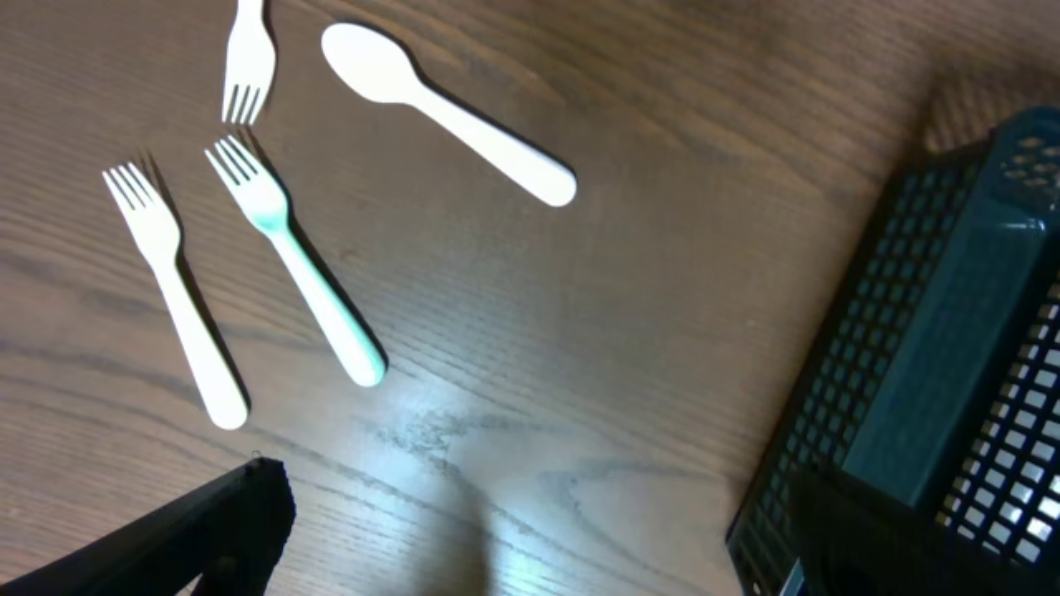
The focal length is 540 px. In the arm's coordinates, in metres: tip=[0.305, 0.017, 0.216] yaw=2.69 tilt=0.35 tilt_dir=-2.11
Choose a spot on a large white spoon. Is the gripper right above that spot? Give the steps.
Large white spoon: pixel (370, 60)
Going straight down, the gripper lands at: (519, 313)
Error right in the image ~ -0.085 m
Error up in the image ~ 0.142 m
Image right, in the arm's axes = (cos(yaw), sin(yaw)) = (cos(2.69), sin(2.69)) = (-0.900, 0.436)
Image up, in the arm's axes = (-sin(yaw), cos(yaw)) = (-0.436, -0.900)
Move = error right * image right + error up * image up = -0.085 * (-0.900, 0.436) + 0.142 * (-0.436, -0.900) = (0.015, -0.165) m
Goal = tip + move = (0.305, 0.017) + (0.015, -0.165) = (0.320, -0.148) m
Distance to move = sqrt(0.015**2 + (-0.165)**2) = 0.166 m
Lined up (within 0.02 m)? 0.166 >= 0.02, so no
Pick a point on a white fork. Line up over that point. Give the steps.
White fork: pixel (144, 209)
Going straight down, the gripper lands at: (519, 313)
Error right in the image ~ -0.217 m
Error up in the image ~ 0.058 m
Image right, in the arm's axes = (cos(yaw), sin(yaw)) = (cos(2.69), sin(2.69)) = (-0.900, 0.436)
Image up, in the arm's axes = (-sin(yaw), cos(yaw)) = (-0.436, -0.900)
Move = error right * image right + error up * image up = -0.217 * (-0.900, 0.436) + 0.058 * (-0.436, -0.900) = (0.170, -0.147) m
Goal = tip + move = (0.305, 0.017) + (0.170, -0.147) = (0.475, -0.130) m
Distance to move = sqrt(0.170**2 + (-0.147)**2) = 0.225 m
Lined up to begin with (within 0.02 m)? 0.225 >= 0.02, so no
